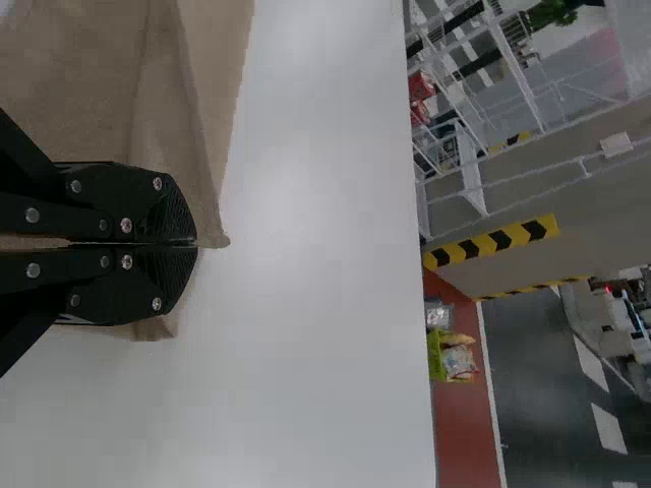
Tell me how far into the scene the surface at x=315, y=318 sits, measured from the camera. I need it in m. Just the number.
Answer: 0.43
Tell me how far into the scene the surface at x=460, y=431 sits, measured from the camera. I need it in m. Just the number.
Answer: 2.31
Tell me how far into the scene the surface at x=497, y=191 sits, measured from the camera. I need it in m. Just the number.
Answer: 2.43
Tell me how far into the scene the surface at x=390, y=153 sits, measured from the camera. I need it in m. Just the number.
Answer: 0.71
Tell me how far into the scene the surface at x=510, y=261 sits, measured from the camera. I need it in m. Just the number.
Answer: 2.48
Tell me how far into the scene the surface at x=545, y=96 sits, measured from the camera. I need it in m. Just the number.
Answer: 2.26
